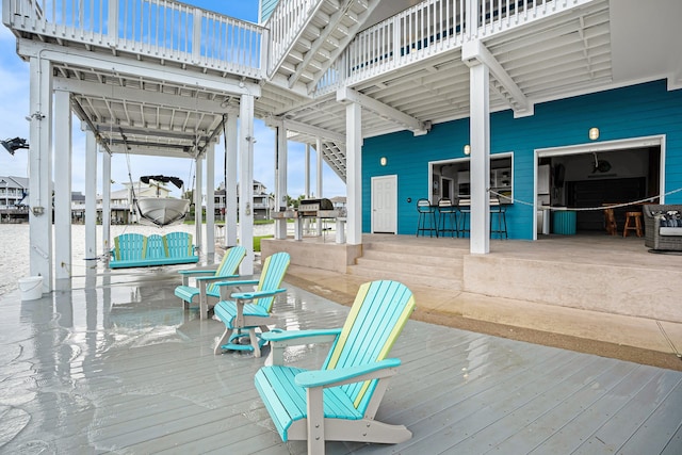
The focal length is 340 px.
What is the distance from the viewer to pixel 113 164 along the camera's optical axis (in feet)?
36.1

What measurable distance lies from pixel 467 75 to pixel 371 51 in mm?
1992

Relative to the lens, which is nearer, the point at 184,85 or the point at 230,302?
the point at 230,302

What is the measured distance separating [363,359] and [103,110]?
944 centimetres

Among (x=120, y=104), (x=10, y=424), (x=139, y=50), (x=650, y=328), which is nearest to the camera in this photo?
(x=10, y=424)

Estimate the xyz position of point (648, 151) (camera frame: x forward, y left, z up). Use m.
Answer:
(10.32, -9.35, 2.30)

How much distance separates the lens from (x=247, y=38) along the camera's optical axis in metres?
6.87

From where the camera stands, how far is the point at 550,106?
774 cm

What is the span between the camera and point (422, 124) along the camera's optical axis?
382 inches

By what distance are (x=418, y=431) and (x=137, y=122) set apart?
1032 centimetres

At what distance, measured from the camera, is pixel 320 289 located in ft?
19.2

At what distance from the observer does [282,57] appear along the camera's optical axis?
6.59 m

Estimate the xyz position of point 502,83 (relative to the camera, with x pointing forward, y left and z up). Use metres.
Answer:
(6.49, -3.09, 2.75)

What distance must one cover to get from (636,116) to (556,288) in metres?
4.79

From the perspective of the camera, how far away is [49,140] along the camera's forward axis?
17.6 ft

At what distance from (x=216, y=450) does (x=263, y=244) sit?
765cm

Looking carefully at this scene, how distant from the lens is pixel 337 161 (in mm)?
13500

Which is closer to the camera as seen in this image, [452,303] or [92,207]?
[452,303]

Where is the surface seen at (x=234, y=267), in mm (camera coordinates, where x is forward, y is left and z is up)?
(4582, 1432, -547)

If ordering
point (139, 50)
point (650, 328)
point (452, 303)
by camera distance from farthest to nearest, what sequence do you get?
1. point (139, 50)
2. point (452, 303)
3. point (650, 328)

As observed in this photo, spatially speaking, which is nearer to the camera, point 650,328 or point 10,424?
point 10,424

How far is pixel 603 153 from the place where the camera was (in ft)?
37.1

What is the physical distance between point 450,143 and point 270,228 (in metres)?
19.8
